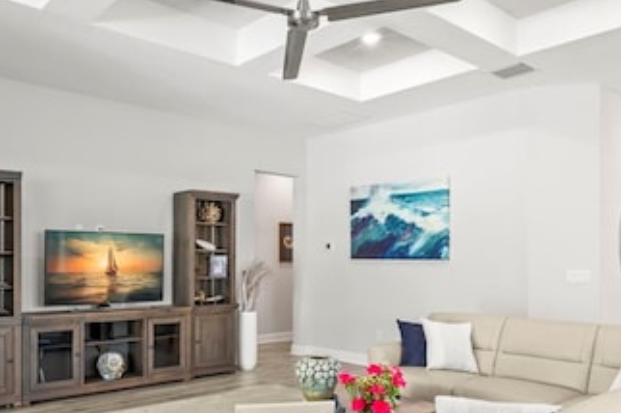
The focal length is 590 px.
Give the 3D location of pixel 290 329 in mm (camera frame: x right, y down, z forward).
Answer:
(-336, 1913, 8939)

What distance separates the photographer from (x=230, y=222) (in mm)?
6429

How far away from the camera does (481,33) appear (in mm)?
4480

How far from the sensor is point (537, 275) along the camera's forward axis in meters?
5.70

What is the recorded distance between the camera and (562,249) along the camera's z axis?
18.4 feet

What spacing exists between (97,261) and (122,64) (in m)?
1.83

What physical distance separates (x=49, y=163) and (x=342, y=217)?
3497mm

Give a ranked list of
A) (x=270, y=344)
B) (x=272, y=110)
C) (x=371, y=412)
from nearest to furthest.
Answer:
(x=371, y=412) → (x=272, y=110) → (x=270, y=344)

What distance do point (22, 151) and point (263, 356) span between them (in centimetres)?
377

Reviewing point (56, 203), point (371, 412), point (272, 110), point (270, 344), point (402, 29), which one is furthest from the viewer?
point (270, 344)

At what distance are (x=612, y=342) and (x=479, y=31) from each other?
2334mm

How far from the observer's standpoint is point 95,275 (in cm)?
537

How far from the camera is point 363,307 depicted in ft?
23.0

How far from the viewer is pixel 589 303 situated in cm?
540

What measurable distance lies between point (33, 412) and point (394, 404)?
12.7ft

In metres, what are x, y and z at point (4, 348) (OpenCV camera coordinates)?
(-2.51, 1.16, 4.54)

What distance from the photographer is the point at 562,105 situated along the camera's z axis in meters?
5.75

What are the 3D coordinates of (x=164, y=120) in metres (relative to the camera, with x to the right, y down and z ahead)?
(-1.59, -0.91, 6.35)

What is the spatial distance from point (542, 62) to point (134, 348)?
444cm

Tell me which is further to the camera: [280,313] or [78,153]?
[280,313]

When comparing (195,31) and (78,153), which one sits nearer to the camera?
(195,31)

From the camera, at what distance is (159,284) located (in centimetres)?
588

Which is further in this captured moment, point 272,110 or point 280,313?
point 280,313
